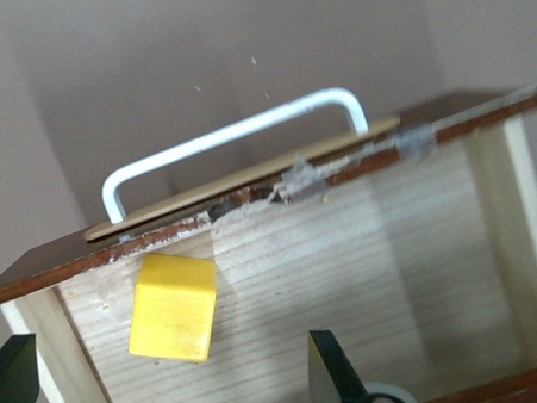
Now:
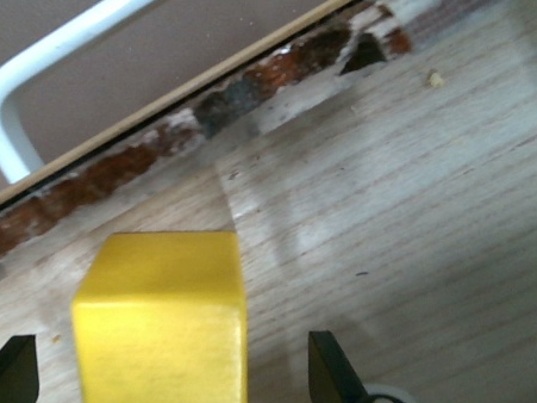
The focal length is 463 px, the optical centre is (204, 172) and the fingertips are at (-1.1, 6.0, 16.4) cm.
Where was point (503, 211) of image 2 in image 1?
[354, 270]
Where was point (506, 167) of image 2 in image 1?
[357, 247]
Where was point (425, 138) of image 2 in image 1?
[318, 227]
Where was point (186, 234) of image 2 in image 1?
[188, 258]
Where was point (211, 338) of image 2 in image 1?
[197, 309]
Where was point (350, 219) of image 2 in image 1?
[275, 263]
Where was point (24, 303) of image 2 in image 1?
[91, 284]
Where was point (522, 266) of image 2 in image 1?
[362, 301]
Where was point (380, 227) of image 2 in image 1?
[290, 269]
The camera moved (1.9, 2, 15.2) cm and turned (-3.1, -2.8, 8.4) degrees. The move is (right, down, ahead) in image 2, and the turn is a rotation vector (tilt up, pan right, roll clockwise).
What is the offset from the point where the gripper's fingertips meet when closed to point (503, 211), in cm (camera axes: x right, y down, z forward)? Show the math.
In image 1: (354, 270)
Lens distortion: small
Corrected for the turn = (354, 270) rotated by (3.1, 2.8, -8.4) degrees = (389, 221)
Parallax in x = 389 − 503 = -114 px
Pixels from centre = 389 − 204 = 185 px
Depth = (focal length × move right − pixels from centre × move ahead) / parallax = (463 × 1.9 − 185 × 15.2) / (-114) = (879.7 − 2812) / (-114) = -1932.3 / (-114) = 16.9 cm
Right of the camera ≈ 11.1 cm
Down from the camera ≈ 1.5 cm
From the fingertips = (right, down, depth) − fingertips = (11.1, 1.5, 16.9) − (-1.1, 6.0, 16.4) = (12.2, -4.5, 0.5) cm
Between the fingers? no
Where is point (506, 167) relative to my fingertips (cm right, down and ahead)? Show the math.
In image 1: (357, 247)
Lens distortion: small
Corrected for the turn = (357, 247) rotated by (3.1, 2.8, -8.4) degrees = (389, 198)
Parallax in x = 389 − 506 = -117 px
Pixels from centre = 389 − 204 = 185 px
Depth = (focal length × move right − pixels from centre × move ahead) / parallax = (463 × 1.9 − 185 × 15.2) / (-117) = (879.7 − 2812) / (-117) = -1932.3 / (-117) = 16.5 cm
Right of the camera = (x − centre x) × depth / focal length = (506 − 204) × 16.5 / 463 = 10.8 cm
Down from the camera = (y − centre y) × depth / focal length = (167 − 172) × 16.5 / 463 = -0.2 cm
From the fingertips = (right, down, depth) − fingertips = (10.8, -0.2, 16.5) − (-1.1, 6.0, 16.4) = (11.9, -6.2, 0.1) cm
Between the fingers? no
